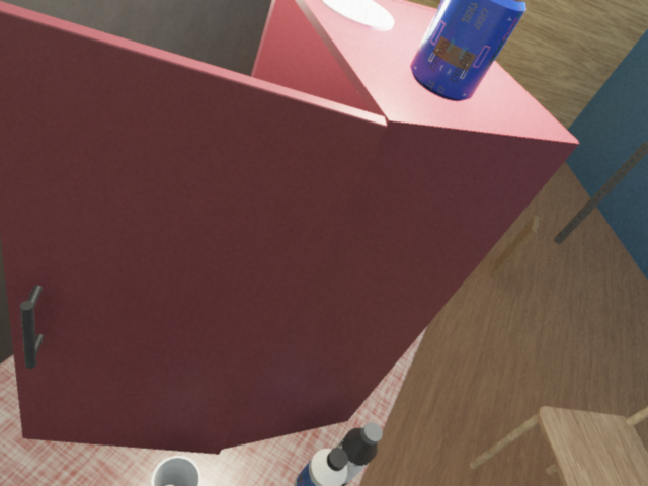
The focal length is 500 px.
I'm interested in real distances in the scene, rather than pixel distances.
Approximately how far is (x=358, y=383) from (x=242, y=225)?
44.7cm

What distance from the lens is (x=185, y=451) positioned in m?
0.795

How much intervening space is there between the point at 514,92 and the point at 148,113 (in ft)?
1.313

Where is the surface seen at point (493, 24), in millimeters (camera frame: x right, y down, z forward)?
(143, -184, 424)

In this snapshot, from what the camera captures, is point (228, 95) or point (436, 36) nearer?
point (228, 95)

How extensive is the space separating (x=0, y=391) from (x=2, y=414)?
3.9 centimetres

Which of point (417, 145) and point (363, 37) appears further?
point (363, 37)

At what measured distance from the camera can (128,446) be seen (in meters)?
0.769

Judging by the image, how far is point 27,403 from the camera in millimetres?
661

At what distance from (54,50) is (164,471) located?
59.8 cm

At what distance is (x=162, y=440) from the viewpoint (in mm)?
764

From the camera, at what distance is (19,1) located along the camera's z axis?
0.683m

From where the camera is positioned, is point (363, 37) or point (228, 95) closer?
point (228, 95)

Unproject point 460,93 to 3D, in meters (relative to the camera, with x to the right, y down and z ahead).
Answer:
(0.127, -0.139, 0.468)

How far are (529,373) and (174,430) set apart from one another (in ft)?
7.165

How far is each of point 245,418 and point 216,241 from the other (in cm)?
39.2

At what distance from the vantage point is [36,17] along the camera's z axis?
0.328 metres

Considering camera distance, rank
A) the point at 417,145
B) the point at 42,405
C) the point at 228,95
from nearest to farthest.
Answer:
the point at 228,95
the point at 417,145
the point at 42,405

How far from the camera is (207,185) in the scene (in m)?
0.427

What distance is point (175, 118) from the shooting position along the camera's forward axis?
1.247 ft

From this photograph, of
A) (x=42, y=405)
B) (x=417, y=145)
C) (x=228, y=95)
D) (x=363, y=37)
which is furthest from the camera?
(x=42, y=405)

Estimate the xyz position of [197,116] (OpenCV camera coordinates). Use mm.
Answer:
(-96, -96, 380)

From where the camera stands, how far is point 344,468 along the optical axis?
762 mm
